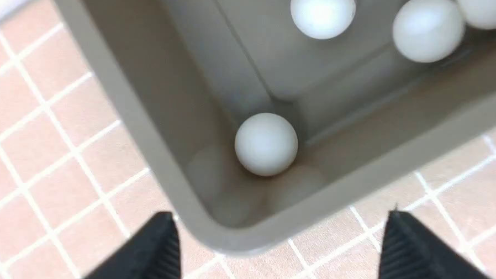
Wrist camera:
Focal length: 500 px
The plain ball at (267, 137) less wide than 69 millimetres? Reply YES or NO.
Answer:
YES
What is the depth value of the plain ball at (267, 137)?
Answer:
Around 11.6 inches.
